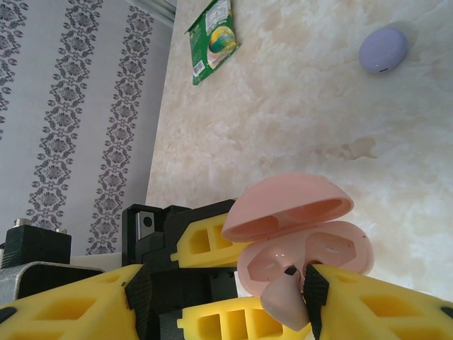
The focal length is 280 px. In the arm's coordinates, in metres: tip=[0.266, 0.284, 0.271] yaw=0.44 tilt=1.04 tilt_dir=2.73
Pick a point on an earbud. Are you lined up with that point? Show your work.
Earbud: pixel (287, 304)
Where the gripper would land, going straight down: (257, 275)
Error right in the image ~ 0.017 m
Error up in the image ~ -0.007 m
Image right, in the arm's axes = (cos(yaw), sin(yaw)) = (cos(0.44), sin(0.44)) = (0.905, 0.426)
Image up, in the arm's axes = (-sin(yaw), cos(yaw)) = (-0.426, 0.905)
Move = error right * image right + error up * image up = 0.017 * (0.905, 0.426) + (-0.007) * (-0.426, 0.905) = (0.018, 0.001) m
Target = tip + move = (0.266, 0.284) + (0.018, 0.001) = (0.284, 0.285) m
Length of the move = sqrt(0.018**2 + 0.001**2) = 0.018 m
Lined up (within 0.02 m)? 0.018 < 0.02, so yes
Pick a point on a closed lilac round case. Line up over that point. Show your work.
Closed lilac round case: pixel (383, 49)
Where the gripper would land, going straight down: (257, 275)
Error right in the image ~ -0.004 m
Error up in the image ~ 0.219 m
Image right, in the arm's axes = (cos(yaw), sin(yaw)) = (cos(0.44), sin(0.44)) = (0.905, 0.426)
Image up, in the arm's axes = (-sin(yaw), cos(yaw)) = (-0.426, 0.905)
Move = error right * image right + error up * image up = -0.004 * (0.905, 0.426) + 0.219 * (-0.426, 0.905) = (-0.097, 0.196) m
Target = tip + move = (0.266, 0.284) + (-0.097, 0.196) = (0.169, 0.480) m
Length of the move = sqrt((-0.097)**2 + 0.196**2) = 0.219 m
Lined up to begin with (within 0.02 m)? 0.219 >= 0.02, so no
